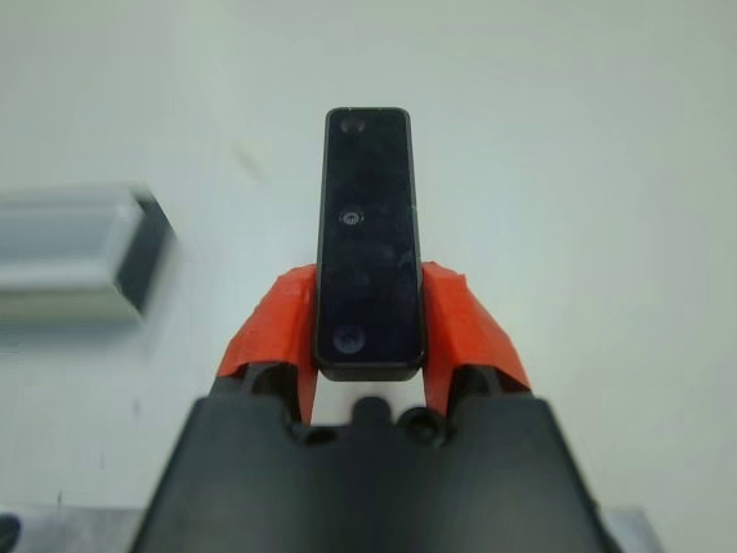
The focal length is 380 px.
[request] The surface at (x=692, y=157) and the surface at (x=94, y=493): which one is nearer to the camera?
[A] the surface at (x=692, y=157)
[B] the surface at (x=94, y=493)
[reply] B
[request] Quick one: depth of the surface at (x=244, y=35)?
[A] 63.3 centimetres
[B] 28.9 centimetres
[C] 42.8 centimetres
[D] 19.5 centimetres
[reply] B
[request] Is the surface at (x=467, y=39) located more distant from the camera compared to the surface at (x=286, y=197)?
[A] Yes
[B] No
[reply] A
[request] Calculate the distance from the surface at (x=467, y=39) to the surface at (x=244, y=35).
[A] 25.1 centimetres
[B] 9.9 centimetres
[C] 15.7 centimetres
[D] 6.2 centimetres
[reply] C
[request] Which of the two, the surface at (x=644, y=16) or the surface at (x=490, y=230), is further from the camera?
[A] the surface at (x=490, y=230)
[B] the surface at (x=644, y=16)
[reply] B
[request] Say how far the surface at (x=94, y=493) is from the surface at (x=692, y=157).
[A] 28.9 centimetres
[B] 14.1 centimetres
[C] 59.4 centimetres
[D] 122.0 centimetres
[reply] A
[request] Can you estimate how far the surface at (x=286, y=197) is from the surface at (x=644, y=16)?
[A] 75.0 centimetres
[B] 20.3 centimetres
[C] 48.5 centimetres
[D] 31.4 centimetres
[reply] D
